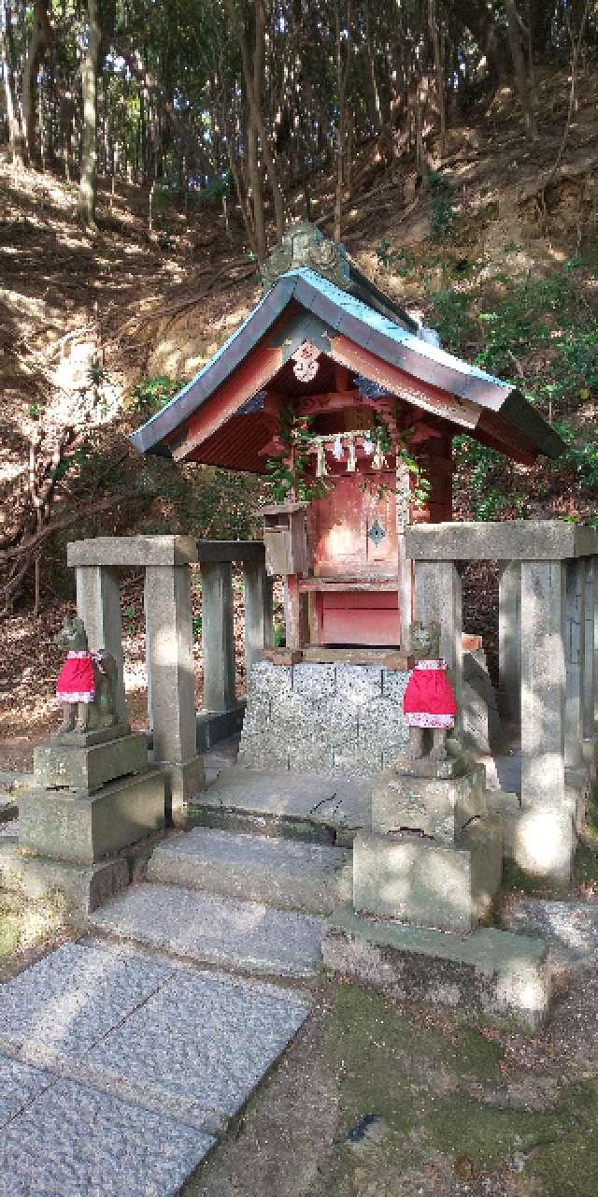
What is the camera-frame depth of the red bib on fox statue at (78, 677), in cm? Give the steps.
Edge pixels: (75, 652), (75, 703)
Actual size parallel to the image plane ≈ 32.9 cm
Size in pixels = 703 - 652 = 51 px
Focal length ≈ 680 px
Depth = focal length × actual size / size in pixels = 680 × 32.9 / 51 = 438.7 cm
